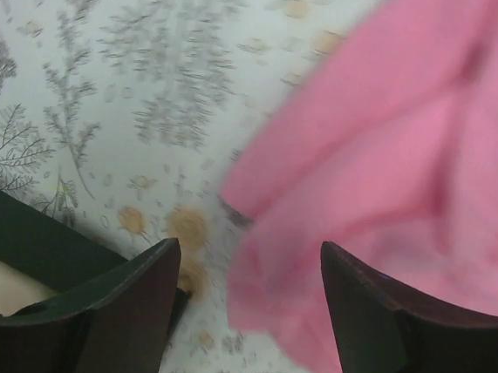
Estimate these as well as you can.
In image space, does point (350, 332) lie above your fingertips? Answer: No.
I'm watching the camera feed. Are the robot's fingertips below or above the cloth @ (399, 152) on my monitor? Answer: In the photo, the robot's fingertips are below the cloth @ (399, 152).
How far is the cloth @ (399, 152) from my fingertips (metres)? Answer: 0.087 metres in a straight line.
